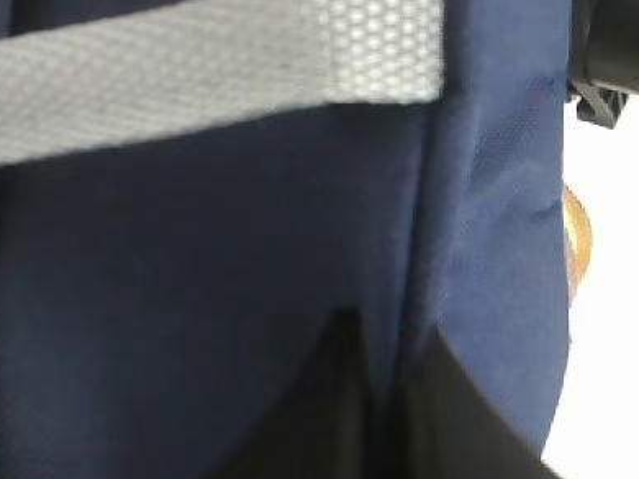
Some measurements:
The point at x=187, y=263 is at a depth of 12.7 cm.
The distance from the camera to the point at x=54, y=314 is 13.3 cm.
The point at x=305, y=132 sits 11.5 cm from the camera.
